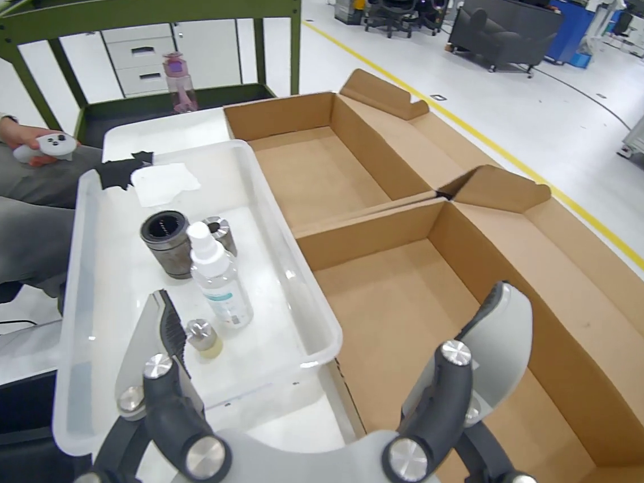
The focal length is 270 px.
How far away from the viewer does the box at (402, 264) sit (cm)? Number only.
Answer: 36.3
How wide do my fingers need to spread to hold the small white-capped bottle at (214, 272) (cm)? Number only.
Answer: 3.6
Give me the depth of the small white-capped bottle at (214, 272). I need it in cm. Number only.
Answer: 22.5
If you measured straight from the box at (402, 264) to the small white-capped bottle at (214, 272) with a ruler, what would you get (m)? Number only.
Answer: 0.243
